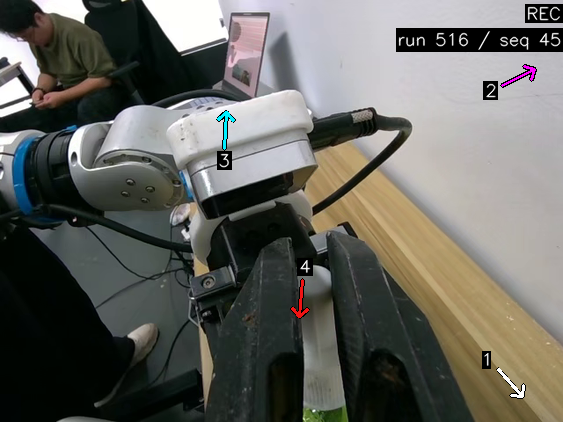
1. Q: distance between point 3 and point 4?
6.8 cm.
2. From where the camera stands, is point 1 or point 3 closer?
Point 3.
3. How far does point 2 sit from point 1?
23.8 cm.
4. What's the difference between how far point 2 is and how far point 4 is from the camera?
17.7 cm.
